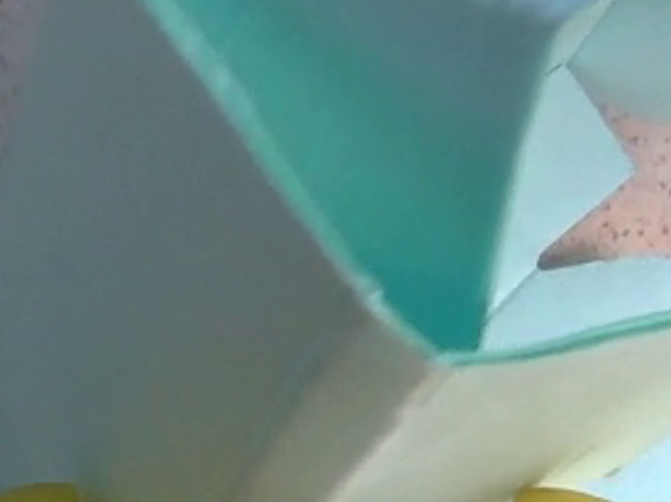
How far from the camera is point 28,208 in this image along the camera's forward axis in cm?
8.4

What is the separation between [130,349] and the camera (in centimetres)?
7.7

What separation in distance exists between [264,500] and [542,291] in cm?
18.1

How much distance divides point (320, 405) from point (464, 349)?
1.0cm

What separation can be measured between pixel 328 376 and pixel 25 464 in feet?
0.18

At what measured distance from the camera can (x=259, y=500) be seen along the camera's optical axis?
70mm

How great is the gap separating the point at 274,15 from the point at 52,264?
33 millimetres

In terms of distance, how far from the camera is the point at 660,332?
2.78 inches

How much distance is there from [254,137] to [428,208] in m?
0.01

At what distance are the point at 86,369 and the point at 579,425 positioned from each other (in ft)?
0.14

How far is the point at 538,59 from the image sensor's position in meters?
0.06

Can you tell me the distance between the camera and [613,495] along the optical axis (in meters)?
0.22

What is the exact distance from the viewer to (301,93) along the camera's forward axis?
0.06 metres

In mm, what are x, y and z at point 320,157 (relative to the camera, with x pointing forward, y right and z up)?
(64, -1, 6)

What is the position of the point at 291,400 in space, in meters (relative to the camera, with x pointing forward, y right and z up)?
(0.063, -0.003, -0.010)

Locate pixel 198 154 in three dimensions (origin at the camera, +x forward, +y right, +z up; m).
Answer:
(0.064, -0.009, 0.007)

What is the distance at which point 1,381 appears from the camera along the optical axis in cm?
10.2

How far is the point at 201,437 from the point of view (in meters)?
0.07
